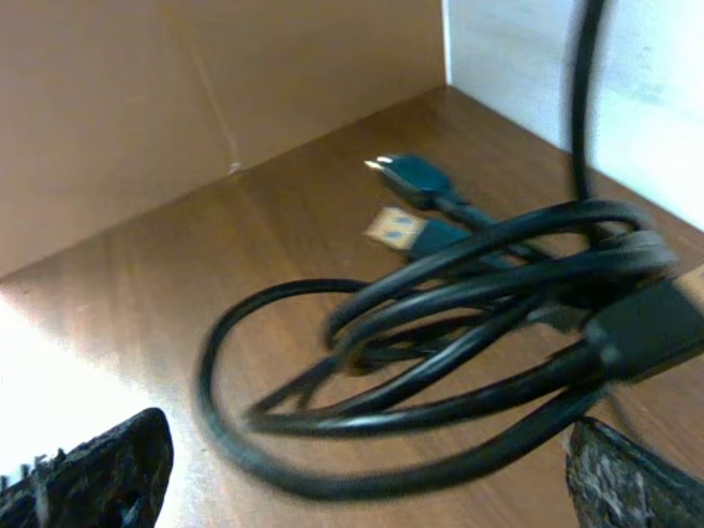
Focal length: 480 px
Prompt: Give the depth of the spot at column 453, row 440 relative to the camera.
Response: The distance from the camera to the spot at column 453, row 440 is 17.0 inches.

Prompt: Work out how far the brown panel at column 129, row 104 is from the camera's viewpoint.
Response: The distance from the camera to the brown panel at column 129, row 104 is 26.3 inches.

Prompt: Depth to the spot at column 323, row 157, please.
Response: The depth of the spot at column 323, row 157 is 31.2 inches.

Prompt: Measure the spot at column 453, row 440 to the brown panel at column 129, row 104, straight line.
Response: Measured in 3D, the distance from the spot at column 453, row 440 to the brown panel at column 129, row 104 is 23.7 inches.

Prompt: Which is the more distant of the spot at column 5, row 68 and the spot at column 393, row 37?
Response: Between the spot at column 393, row 37 and the spot at column 5, row 68, the one that lies farther from the camera is the spot at column 393, row 37.

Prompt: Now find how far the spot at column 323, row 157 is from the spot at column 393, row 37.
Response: From the spot at column 393, row 37 to the spot at column 323, row 157 it is 9.3 inches.

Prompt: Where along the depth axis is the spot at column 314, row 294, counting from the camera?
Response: Along the camera's viewing axis, the spot at column 314, row 294 is 23.1 inches out.

